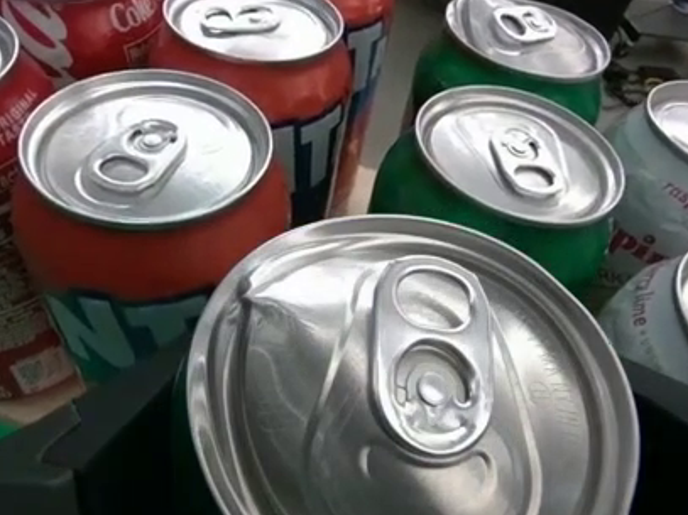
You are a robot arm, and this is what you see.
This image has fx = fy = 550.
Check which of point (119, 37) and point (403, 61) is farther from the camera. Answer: Point (403, 61), by depth.
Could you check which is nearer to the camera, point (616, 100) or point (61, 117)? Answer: I'd say point (61, 117).
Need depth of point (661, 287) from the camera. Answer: Point (661, 287) sits about 4.7 inches away.
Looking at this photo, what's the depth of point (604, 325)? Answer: Roughly 5.1 inches from the viewpoint.
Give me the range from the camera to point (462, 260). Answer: I'd say 3.5 inches.
